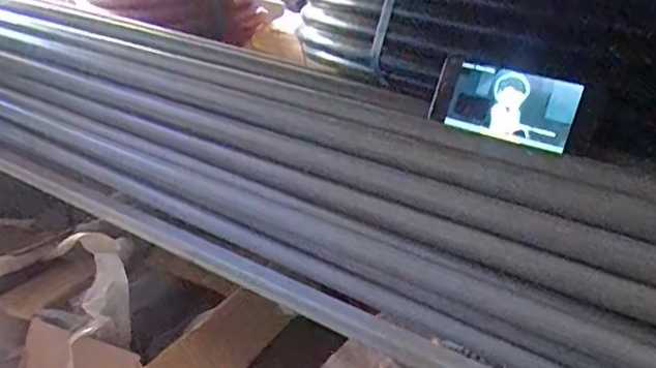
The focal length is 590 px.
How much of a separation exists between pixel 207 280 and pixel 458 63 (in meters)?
0.707

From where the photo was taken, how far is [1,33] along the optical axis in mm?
1278

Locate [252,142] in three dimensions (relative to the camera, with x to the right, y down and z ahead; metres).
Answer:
(-0.098, -0.055, 0.766)

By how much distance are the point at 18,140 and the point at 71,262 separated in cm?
30.6

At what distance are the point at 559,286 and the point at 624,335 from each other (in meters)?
0.069

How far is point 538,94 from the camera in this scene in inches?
23.41

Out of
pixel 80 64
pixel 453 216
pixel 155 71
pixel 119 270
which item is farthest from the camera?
pixel 80 64

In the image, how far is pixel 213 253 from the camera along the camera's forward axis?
2.533 feet

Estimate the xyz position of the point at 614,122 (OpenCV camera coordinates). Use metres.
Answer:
(0.275, -0.059, 0.563)

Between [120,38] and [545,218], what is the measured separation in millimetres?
924

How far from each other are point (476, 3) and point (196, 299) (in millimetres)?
776

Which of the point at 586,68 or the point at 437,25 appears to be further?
the point at 437,25

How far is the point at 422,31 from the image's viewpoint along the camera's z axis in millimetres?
692

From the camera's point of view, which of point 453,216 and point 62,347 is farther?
point 62,347

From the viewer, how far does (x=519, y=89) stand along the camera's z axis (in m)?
0.604

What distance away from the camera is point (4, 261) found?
1036 millimetres

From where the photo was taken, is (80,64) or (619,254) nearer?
(619,254)

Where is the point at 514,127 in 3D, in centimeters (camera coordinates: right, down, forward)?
(19.3, -5.8, 60.6)

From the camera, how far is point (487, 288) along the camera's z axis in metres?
0.605

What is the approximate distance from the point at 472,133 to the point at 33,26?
1.010 meters

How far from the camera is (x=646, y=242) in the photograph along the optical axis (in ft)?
1.745

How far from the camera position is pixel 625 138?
0.557m

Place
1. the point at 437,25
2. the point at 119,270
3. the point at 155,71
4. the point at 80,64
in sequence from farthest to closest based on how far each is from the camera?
1. the point at 80,64
2. the point at 155,71
3. the point at 119,270
4. the point at 437,25
